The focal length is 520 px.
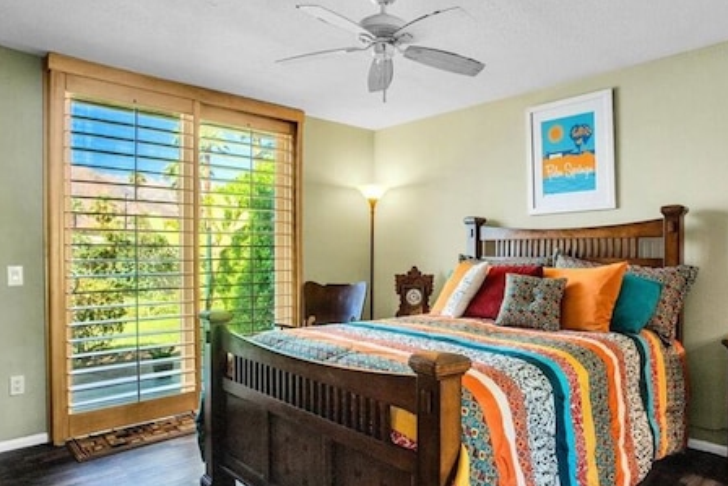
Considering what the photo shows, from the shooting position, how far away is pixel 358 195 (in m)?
5.15

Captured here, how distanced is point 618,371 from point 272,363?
1.55 meters

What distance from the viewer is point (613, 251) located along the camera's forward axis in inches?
131

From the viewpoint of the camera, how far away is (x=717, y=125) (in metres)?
2.91

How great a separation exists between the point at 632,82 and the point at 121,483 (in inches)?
151

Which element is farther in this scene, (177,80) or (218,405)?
(177,80)

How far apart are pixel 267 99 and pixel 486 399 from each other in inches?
135

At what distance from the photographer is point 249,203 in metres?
4.38

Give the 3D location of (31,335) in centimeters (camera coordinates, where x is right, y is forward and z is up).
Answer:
(-205, 349, -59)

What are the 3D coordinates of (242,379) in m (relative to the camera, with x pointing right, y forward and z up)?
(-0.56, 2.49, -0.65)

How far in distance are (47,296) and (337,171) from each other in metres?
2.49

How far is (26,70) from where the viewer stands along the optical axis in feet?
11.7

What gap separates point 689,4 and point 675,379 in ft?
6.41

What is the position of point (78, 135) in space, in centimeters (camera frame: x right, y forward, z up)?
(-180, 363, 67)

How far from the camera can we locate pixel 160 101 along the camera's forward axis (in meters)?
3.92

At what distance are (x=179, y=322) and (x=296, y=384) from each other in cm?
210

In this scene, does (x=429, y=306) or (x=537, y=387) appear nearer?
(x=537, y=387)

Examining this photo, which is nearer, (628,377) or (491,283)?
(628,377)

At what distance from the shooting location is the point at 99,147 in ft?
12.0

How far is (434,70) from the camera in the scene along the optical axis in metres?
3.56

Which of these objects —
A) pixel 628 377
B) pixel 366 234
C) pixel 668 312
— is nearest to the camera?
pixel 628 377

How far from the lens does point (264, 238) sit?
4.47 metres

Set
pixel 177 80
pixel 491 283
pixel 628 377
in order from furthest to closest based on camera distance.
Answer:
pixel 177 80 > pixel 491 283 > pixel 628 377
